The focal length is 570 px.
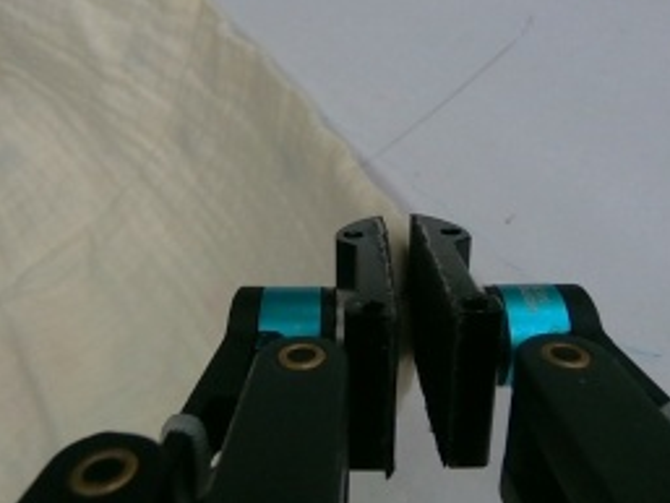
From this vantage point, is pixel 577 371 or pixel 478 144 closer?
pixel 577 371

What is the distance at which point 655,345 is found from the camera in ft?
0.547

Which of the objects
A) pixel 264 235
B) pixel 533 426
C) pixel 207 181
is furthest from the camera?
pixel 207 181

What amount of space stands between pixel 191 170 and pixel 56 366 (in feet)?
0.283

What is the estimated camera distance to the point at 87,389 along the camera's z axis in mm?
190

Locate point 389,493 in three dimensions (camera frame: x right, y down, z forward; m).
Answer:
(0.015, 0.069, 0.160)

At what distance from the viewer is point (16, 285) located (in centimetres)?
21.8

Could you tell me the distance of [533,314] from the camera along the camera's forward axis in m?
0.081

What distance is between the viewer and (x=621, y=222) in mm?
187

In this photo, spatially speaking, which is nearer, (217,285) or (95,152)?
(217,285)

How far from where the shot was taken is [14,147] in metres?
0.256

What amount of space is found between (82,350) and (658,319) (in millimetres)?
189

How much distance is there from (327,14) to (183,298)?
0.476 ft

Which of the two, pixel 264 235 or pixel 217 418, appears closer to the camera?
pixel 217 418

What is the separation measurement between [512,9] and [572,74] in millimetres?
42

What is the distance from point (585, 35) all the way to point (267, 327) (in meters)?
0.203

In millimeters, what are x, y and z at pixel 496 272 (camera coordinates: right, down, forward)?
(53, 7, 186)

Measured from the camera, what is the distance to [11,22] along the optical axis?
0.802ft

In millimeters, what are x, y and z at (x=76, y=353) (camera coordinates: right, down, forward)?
(-90, 36, 198)

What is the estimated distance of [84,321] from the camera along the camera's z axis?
0.667 ft

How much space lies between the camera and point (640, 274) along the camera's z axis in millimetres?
178

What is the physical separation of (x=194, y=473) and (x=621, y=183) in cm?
18.0

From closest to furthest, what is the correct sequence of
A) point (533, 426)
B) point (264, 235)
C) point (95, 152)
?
point (533, 426) → point (264, 235) → point (95, 152)
